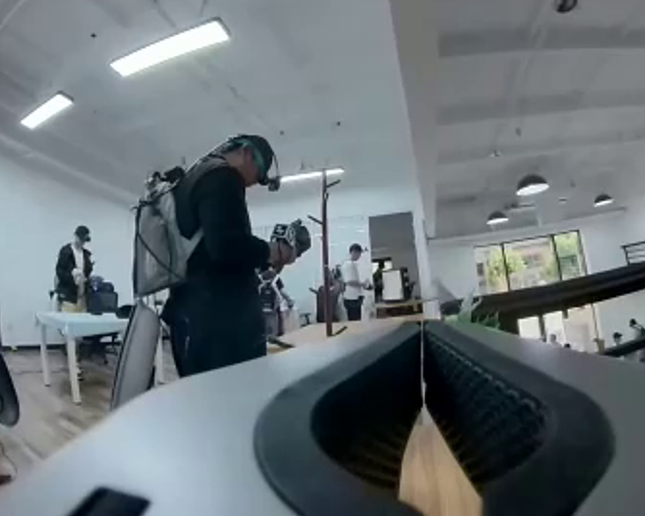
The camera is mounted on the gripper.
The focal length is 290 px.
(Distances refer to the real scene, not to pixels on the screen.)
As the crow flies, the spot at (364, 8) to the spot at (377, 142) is 3.2 m.
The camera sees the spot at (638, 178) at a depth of 4.4 m.
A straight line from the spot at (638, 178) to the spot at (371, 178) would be 7.1 m long.
